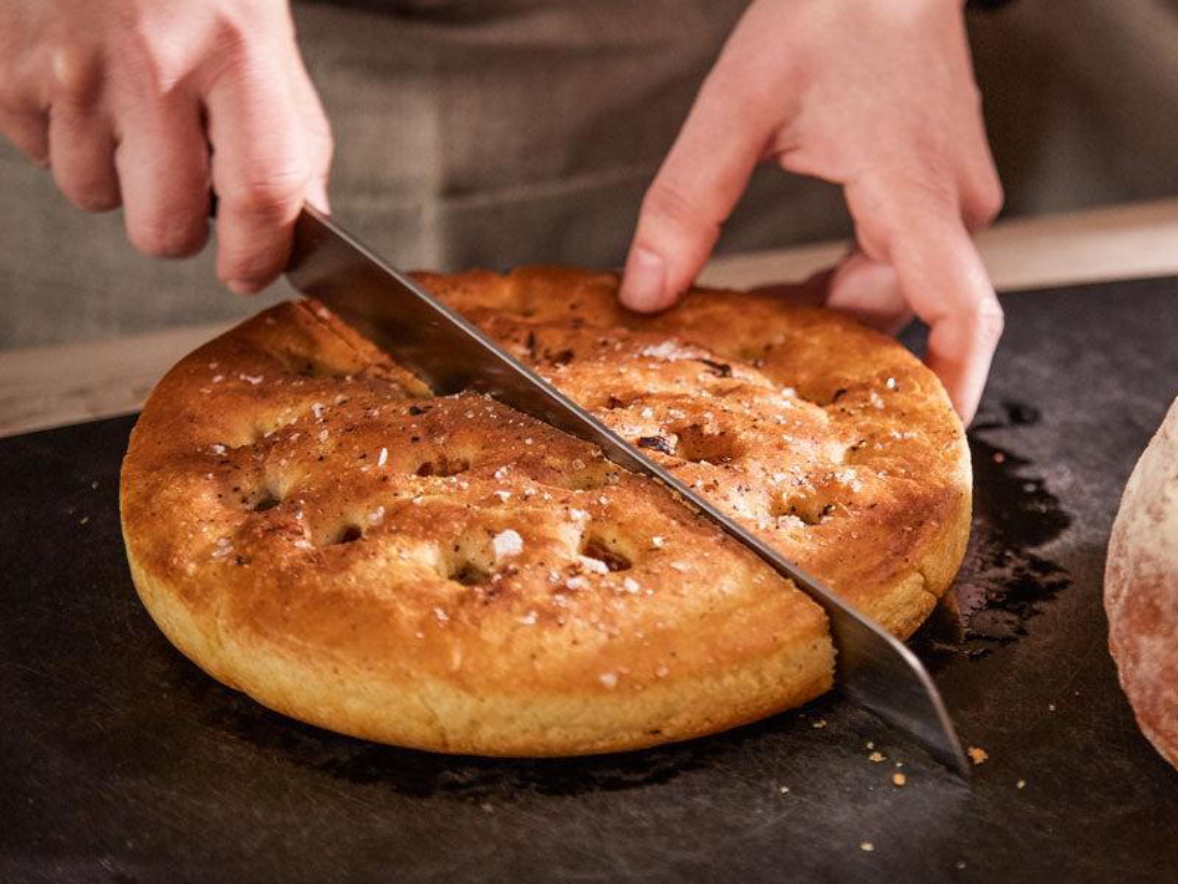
Input: If I'm looking through this camera, how far away is the knife?
A: 21.6 centimetres
B: 46.7 centimetres
Output: B
Input: Can you measure the knife @ (533, 395) to the focaccia bread @ (533, 516)?
A: 5.0 centimetres
B: 2.7 centimetres
C: 0.8 centimetres
D: 1.5 centimetres
Output: A
Input: What is the longest measurement of the focaccia bread @ (533, 516)?
A: 20.4 centimetres
B: 11.1 centimetres
Output: A
